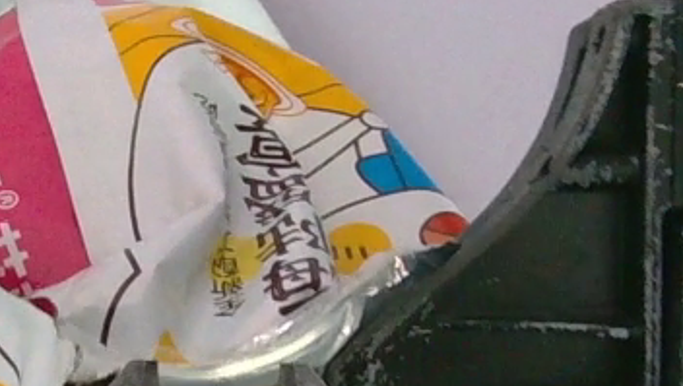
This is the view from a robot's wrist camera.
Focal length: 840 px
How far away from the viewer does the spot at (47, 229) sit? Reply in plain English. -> Roughly 25.2 cm.
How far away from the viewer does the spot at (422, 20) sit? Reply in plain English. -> Roughly 74.6 cm.
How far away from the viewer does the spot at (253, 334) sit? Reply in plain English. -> Roughly 21.0 cm.
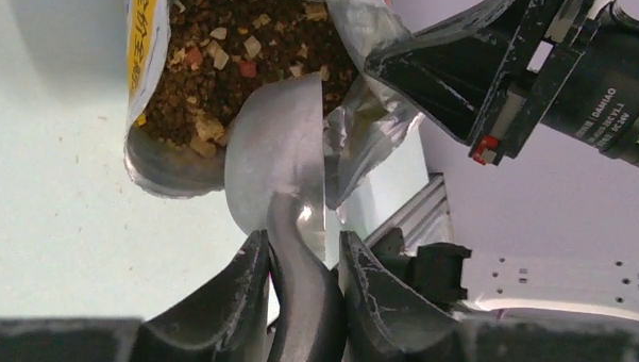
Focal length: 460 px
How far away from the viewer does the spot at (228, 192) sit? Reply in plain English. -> Roughly 18.2 cm.
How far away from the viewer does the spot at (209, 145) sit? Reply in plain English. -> Roughly 34.4 cm.
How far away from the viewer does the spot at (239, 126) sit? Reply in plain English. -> Roughly 19.2 cm.
